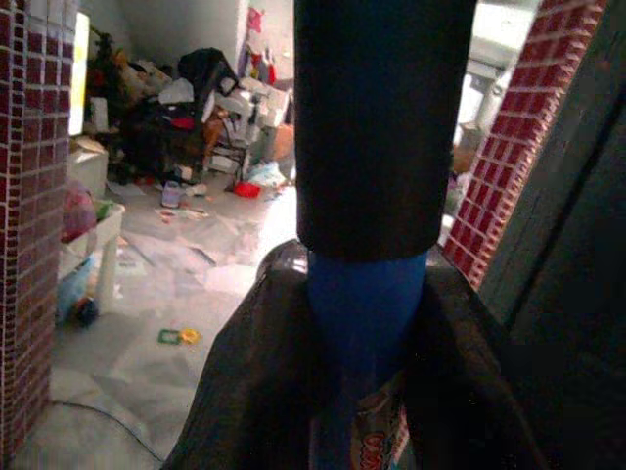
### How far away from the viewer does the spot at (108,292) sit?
Around 51.5 inches.

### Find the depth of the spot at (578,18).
26.4 inches.

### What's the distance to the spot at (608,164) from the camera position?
26.0 inches, roughly.

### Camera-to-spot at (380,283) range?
It's about 2.5 inches away.

